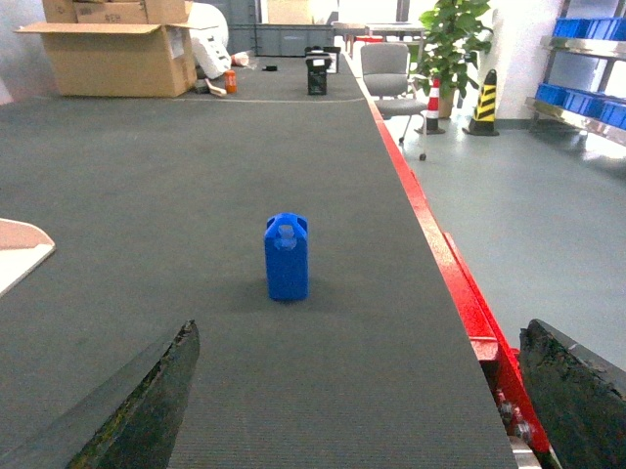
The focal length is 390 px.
which is nearer, the spot at pixel <318, 183> or the spot at pixel <490, 324> The spot at pixel <490, 324> sits closer.
what is distance of the spot at pixel <271, 229> to the camera Close to 0.408 m.
Tell me: the spot at pixel <222, 185> or the spot at pixel <189, 55>, which is nearer the camera? The spot at pixel <222, 185> is nearer the lens.
In terms of distance from the camera, by what margin does the spot at pixel <180, 184> exceed the spot at pixel <346, 229>? Estimated 0.158 m.
Taking depth into account, what's the distance between the spot at pixel <346, 229> and the spot at pixel <189, 55>? My estimate is 1.386 m.
Length of the straight line joining the spot at pixel <271, 229> and the spot at pixel <180, 184>? Estimated: 0.431 m.
